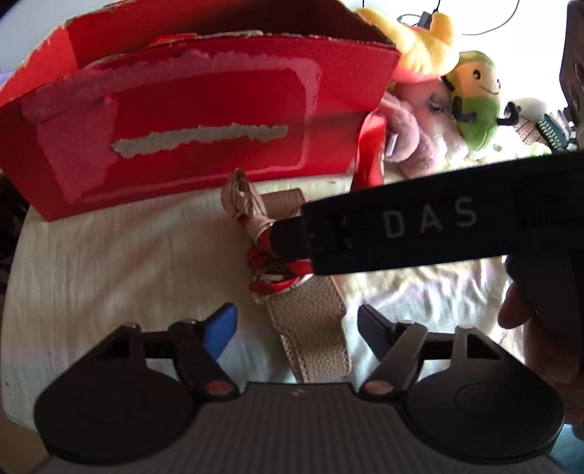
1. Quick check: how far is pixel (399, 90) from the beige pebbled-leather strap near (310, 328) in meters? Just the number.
0.267
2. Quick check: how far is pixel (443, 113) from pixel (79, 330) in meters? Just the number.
0.393
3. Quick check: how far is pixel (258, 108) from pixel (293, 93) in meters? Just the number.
0.023
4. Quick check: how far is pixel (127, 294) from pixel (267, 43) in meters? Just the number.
0.177
